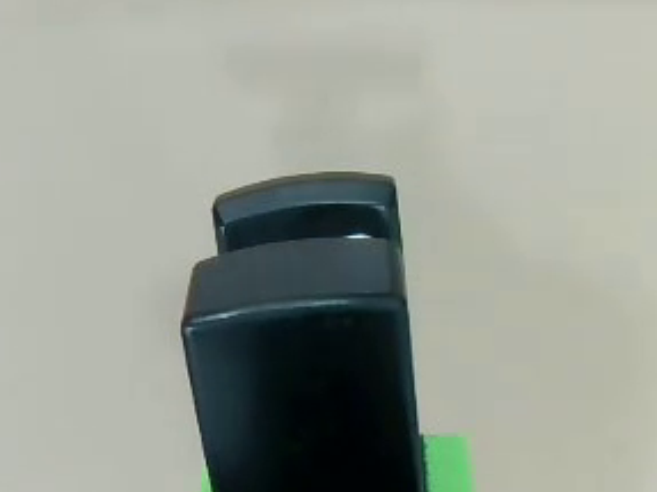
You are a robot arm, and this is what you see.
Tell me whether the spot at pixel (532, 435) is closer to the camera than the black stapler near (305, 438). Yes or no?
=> no
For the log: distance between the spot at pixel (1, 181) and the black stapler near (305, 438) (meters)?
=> 0.314
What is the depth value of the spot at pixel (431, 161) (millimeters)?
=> 357
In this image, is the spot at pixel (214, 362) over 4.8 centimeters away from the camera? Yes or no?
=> yes
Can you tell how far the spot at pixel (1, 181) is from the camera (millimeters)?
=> 373
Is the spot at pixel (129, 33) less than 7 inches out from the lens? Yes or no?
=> no
